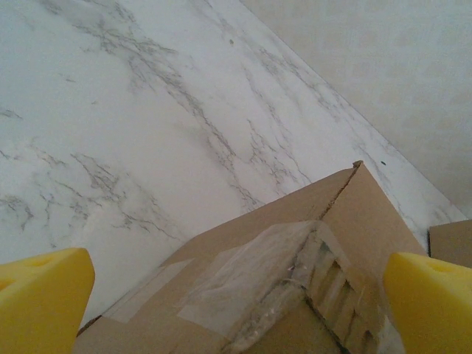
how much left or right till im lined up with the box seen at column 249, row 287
right by 0.3 centimetres

